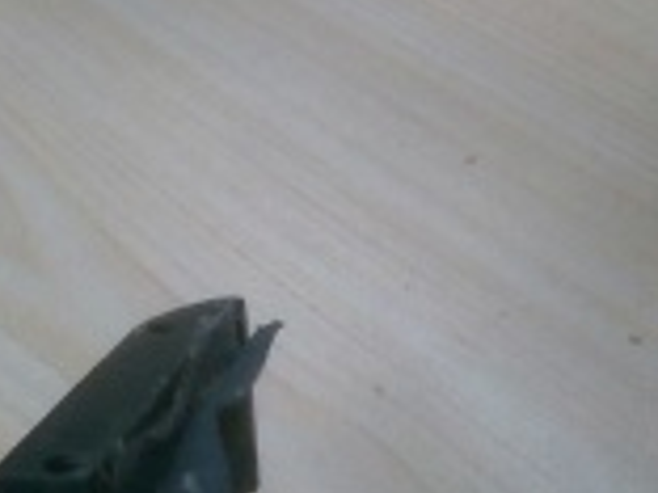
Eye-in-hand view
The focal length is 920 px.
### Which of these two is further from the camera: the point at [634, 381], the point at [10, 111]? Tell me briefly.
My answer is the point at [10, 111].

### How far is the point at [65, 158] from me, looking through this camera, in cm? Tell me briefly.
About 18.3 cm from the camera.

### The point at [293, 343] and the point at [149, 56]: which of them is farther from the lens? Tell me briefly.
It's the point at [149, 56].

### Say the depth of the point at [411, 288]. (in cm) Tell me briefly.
Around 15.2 cm.

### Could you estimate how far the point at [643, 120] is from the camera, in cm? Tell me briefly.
Depth: 16.4 cm.

